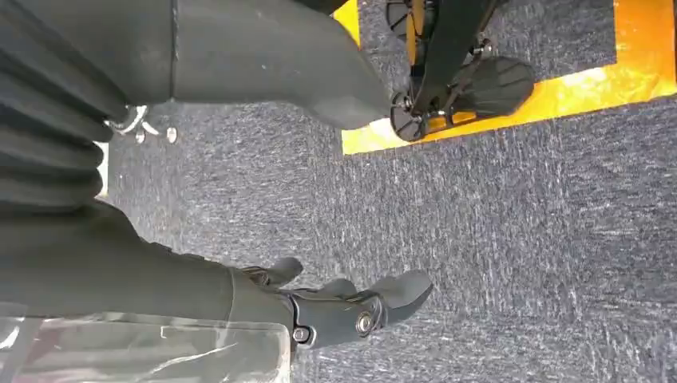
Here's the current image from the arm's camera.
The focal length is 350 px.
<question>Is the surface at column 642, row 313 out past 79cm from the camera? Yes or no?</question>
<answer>no</answer>
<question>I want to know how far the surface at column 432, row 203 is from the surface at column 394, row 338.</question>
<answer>around 25.5cm</answer>
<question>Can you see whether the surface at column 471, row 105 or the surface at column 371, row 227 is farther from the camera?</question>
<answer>the surface at column 371, row 227</answer>
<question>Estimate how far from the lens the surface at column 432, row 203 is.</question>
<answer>around 59.0cm</answer>
